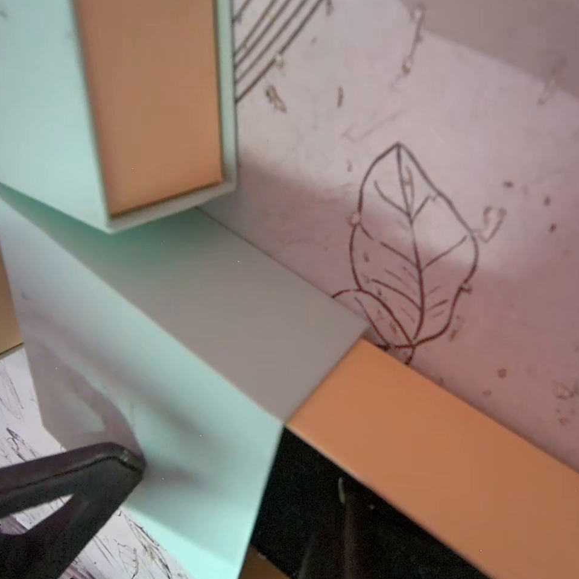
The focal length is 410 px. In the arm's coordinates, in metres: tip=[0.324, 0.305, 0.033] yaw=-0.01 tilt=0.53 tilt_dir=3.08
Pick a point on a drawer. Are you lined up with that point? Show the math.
Drawer: pixel (53, 46)
Going straight down, the gripper lands at: (389, 446)
Offset right in the picture ≈ -0.049 m
Offset up in the picture ≈ 0.091 m
Picture right, in the arm's axes = (cos(yaw), sin(yaw)) = (cos(-0.01), sin(-0.01)) = (1.000, -0.010)
Picture up, in the arm's axes = (-sin(yaw), cos(yaw)) = (0.010, 1.000)
Move = offset right × picture right + offset up × picture up = -0.049 × (1.000, -0.010) + 0.091 × (0.010, 1.000) = (-0.048, 0.091) m
Goal = tip + move = (0.324, 0.305) + (-0.048, 0.091) = (0.276, 0.396) m
Length of the move = √((-0.048)² + 0.091²) = 0.103 m
Lined up (within 0.02 m)? 0.103 ≥ 0.02, so no
